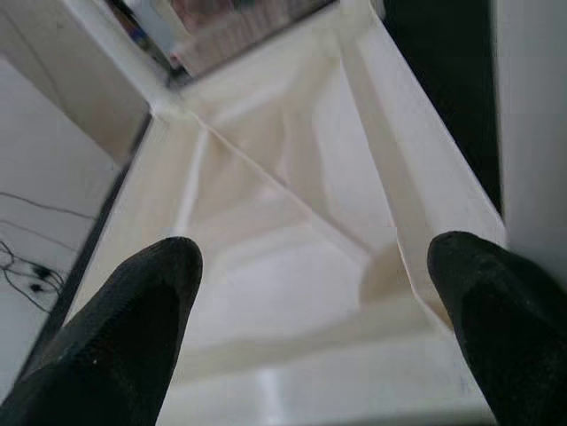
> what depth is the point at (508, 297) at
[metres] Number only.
0.067
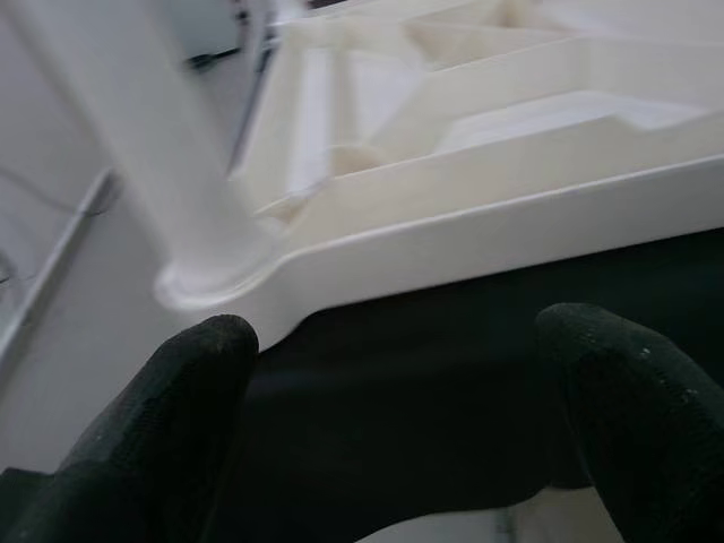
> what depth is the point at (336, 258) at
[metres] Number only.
0.221
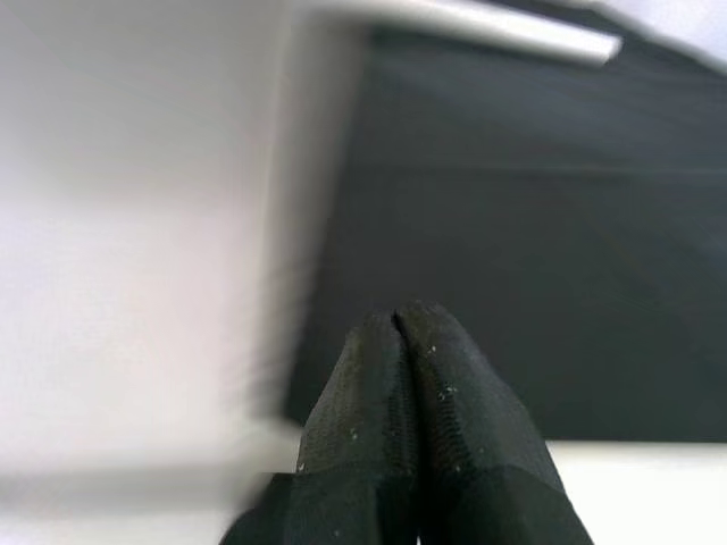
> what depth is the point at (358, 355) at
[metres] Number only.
0.076
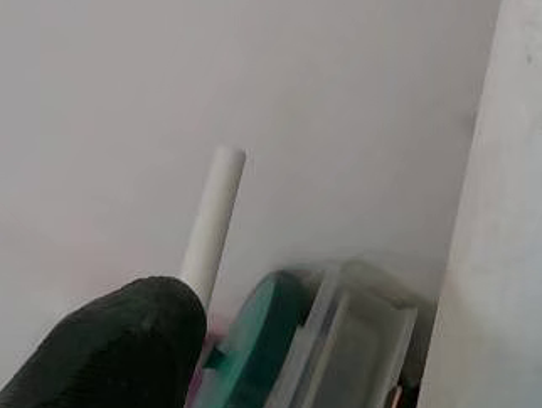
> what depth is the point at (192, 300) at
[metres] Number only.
0.099
